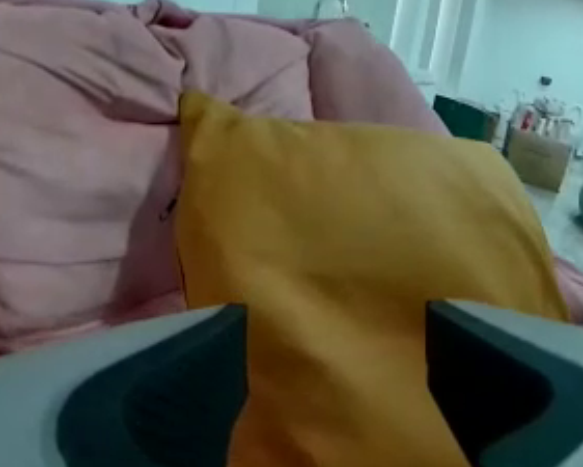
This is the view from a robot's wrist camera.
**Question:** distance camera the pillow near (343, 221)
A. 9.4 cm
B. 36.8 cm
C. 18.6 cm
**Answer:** C

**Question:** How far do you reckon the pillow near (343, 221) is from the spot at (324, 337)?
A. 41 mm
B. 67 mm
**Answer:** B

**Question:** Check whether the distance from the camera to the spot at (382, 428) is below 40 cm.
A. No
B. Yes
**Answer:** B

